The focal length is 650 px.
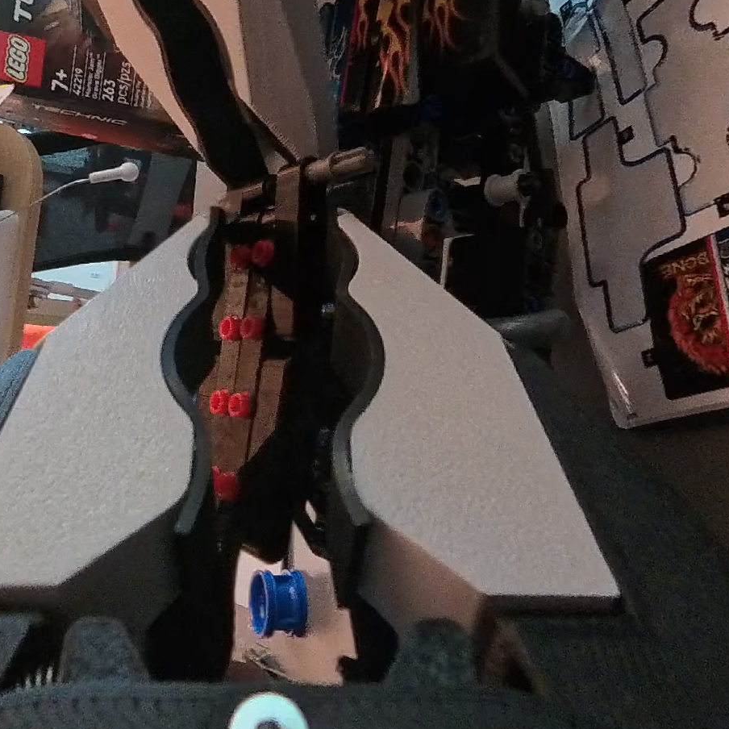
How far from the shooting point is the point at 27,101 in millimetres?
361

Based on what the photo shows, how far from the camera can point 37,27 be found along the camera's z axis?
348 mm

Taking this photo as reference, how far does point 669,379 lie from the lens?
0.503 ft

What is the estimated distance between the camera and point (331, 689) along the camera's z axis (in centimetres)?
5.6

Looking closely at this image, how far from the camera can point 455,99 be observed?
0.153 m

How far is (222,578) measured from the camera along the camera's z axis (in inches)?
4.92

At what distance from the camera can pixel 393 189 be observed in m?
0.145

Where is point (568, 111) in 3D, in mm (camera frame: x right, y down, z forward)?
(56, -73, 186)

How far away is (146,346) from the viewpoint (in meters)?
0.091

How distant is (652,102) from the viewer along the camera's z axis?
6.27 inches
